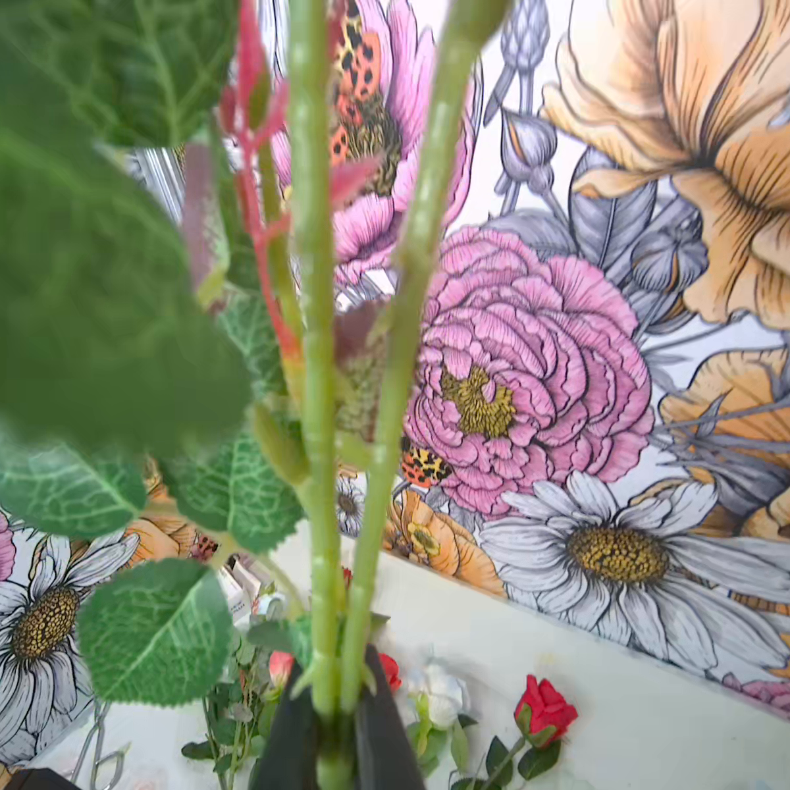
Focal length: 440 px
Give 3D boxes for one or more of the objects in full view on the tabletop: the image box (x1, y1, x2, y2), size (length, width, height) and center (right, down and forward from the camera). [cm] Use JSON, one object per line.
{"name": "red rose", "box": [514, 675, 579, 749], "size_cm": [5.2, 3.7, 4.8], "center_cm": [16.1, 32.9, 49.8]}
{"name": "white rose", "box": [408, 662, 467, 729], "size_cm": [8.8, 4.3, 5.2], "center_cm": [4.3, 33.7, 52.9]}

